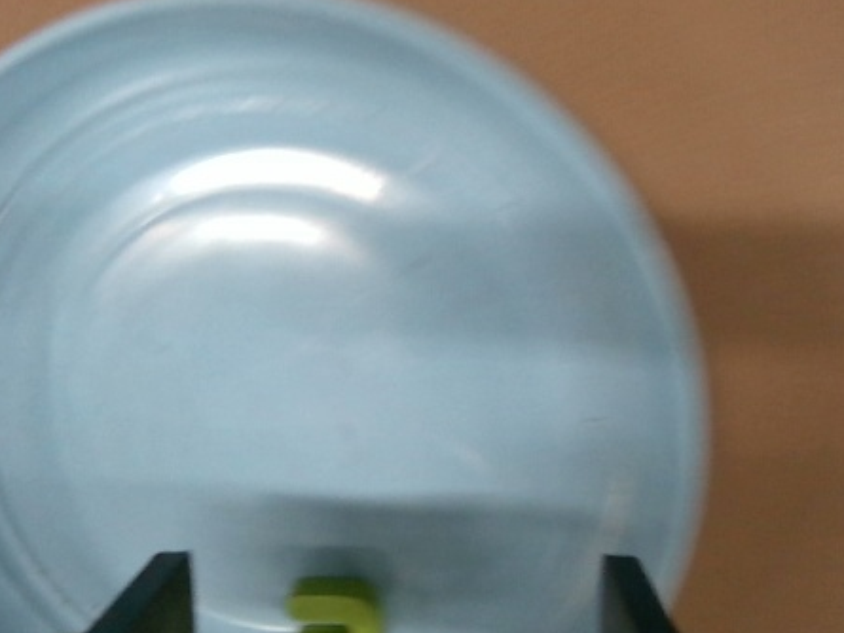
Suppose the blue plate @ 57,336 gets bumped rightward in the photo. Does that move it toward the centre?

yes

If this photo were cropped to just its left half, would most of the blue plate @ 57,336 survive the crop?

yes

